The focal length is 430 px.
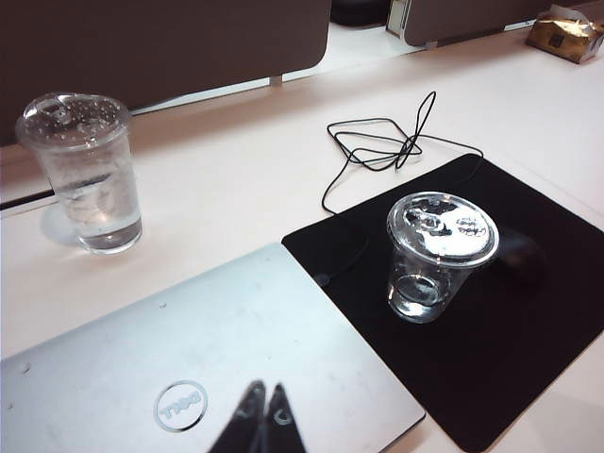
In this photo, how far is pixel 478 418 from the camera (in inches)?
14.45

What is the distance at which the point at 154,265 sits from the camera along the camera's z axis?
463 mm

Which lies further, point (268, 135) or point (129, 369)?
point (268, 135)

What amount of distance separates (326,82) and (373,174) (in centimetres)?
28.8

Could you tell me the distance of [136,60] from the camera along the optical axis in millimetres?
610

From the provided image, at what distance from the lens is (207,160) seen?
0.606m

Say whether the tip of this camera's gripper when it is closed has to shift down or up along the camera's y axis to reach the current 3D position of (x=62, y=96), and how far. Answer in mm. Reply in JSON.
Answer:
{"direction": "up", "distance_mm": 161}

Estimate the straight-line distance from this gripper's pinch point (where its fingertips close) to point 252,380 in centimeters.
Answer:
28.1

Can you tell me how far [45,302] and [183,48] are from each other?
1.336 ft

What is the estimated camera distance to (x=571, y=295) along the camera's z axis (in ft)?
1.552

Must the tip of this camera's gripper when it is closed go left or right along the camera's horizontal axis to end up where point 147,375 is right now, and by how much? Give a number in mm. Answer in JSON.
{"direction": "left", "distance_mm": 124}

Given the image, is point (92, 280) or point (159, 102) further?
point (159, 102)

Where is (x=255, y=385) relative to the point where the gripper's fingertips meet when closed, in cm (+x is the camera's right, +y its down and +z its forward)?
(-3.6, 9.3, 26.1)

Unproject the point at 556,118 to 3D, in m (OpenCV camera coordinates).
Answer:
(0.443, -0.197, 0.776)

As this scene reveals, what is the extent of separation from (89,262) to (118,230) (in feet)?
0.159

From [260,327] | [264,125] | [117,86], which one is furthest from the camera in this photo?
[264,125]

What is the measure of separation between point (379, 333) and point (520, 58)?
83.8 centimetres

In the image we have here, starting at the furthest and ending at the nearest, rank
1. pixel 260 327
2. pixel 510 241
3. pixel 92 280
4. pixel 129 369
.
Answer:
pixel 510 241 → pixel 92 280 → pixel 260 327 → pixel 129 369

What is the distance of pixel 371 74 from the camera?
0.857 metres

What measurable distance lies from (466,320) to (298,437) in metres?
0.211

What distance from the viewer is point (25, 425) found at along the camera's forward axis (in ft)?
1.045

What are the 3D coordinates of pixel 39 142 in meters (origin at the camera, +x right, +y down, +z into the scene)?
(-0.228, -0.071, 0.362)

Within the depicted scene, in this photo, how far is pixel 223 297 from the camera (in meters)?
0.415

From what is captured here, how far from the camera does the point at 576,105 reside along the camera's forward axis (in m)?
0.821

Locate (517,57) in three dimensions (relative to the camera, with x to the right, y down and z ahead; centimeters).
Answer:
(47.1, -38.8, 97.8)

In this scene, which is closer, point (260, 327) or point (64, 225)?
point (260, 327)

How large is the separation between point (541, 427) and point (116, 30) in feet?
2.160
